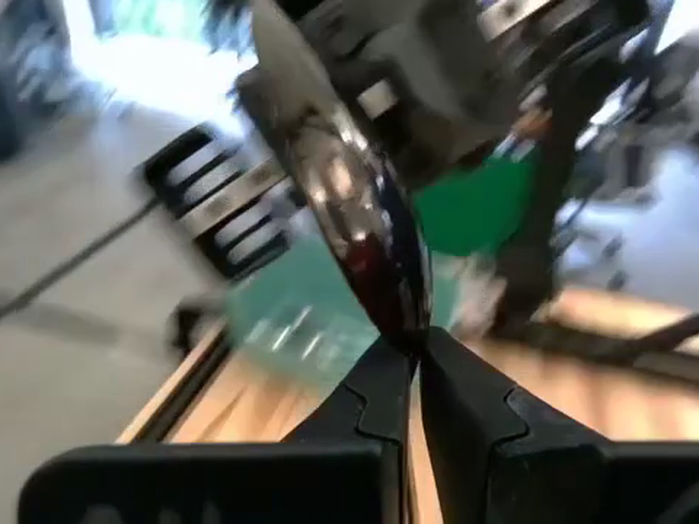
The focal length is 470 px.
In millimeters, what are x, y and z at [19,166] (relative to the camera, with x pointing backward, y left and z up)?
(-2988, 2037, 589)

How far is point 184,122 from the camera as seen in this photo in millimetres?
3905

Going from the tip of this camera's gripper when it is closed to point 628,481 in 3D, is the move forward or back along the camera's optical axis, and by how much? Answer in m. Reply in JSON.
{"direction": "back", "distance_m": 0.074}

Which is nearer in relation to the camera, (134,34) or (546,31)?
(546,31)

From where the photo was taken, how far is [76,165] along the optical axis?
3.074 metres

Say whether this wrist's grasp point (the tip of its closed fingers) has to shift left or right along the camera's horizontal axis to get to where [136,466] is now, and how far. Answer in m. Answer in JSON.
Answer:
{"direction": "left", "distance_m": 0.031}

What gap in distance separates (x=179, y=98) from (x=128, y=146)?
42.78 inches

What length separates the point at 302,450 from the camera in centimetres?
3.5

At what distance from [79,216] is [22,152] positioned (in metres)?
1.041

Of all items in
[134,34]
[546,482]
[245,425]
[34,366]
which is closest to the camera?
[546,482]

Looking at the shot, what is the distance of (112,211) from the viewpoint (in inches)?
102.92

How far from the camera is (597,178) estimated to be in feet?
6.989

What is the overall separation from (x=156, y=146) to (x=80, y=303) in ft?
5.903

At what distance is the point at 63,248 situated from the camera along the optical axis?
2294 mm

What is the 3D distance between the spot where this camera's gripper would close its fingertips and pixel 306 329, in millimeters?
572

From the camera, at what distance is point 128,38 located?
443.7cm

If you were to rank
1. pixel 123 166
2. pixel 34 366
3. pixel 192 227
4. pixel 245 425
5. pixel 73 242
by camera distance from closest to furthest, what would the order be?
pixel 192 227, pixel 245 425, pixel 34 366, pixel 73 242, pixel 123 166

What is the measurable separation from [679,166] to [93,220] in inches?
172.85

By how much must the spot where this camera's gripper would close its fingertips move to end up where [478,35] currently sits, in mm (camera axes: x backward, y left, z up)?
(-41, -27, 93)

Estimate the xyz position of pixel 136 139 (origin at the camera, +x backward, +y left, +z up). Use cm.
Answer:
(-353.4, 156.6, 90.5)

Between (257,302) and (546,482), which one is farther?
(257,302)

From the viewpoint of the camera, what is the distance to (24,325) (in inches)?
72.05

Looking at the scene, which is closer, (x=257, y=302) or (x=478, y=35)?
(x=478, y=35)

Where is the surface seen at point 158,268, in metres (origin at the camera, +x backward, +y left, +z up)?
(-2.194, 0.874, -0.031)

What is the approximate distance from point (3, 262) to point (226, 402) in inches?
84.01

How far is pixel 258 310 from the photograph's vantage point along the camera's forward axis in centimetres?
64.8

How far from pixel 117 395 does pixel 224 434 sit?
1245mm
